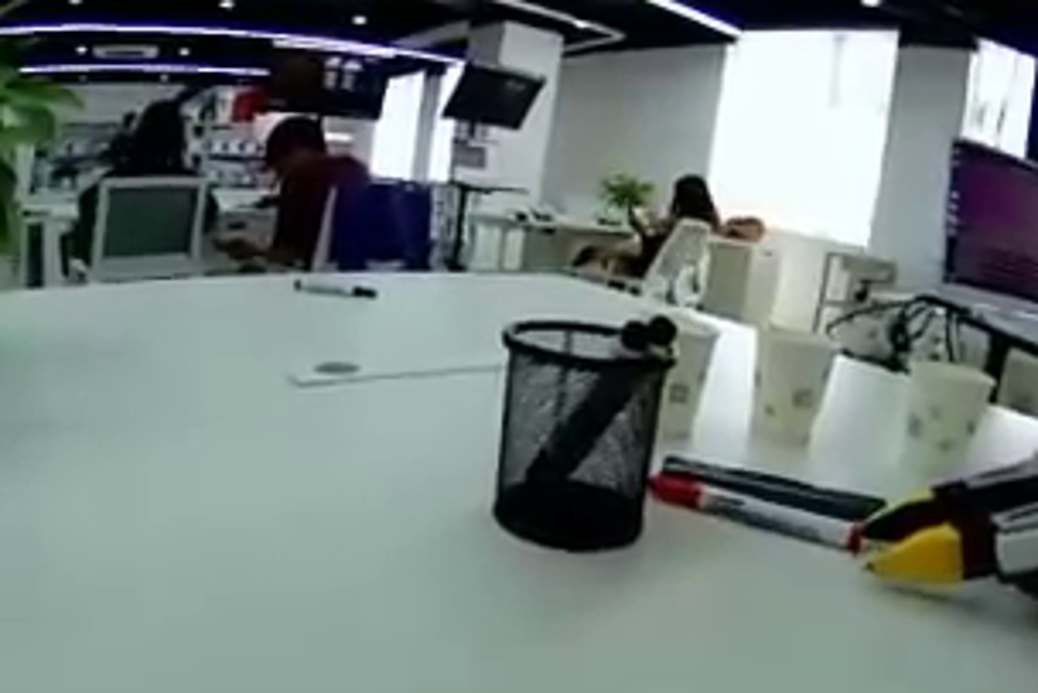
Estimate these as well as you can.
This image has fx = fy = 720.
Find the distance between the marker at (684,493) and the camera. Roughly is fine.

42 cm

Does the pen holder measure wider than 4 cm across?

Yes

